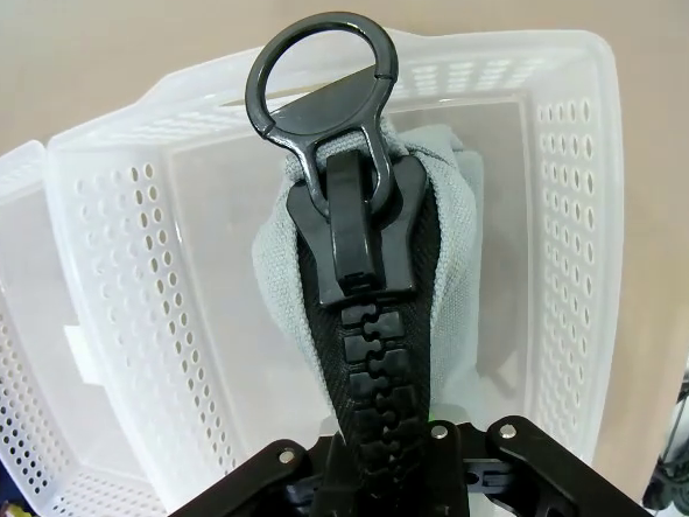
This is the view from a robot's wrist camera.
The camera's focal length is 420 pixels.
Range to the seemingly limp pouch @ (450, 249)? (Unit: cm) The depth is 10.0 cm.
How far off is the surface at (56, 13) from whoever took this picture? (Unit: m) It's roughly 0.203 m from the lens.
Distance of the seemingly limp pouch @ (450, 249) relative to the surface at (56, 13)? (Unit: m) Best guess: 0.292 m.
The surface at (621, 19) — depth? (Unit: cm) It's 14.9 cm away.
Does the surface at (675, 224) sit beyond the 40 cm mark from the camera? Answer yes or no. No.
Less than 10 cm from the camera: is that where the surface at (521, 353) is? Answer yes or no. No.
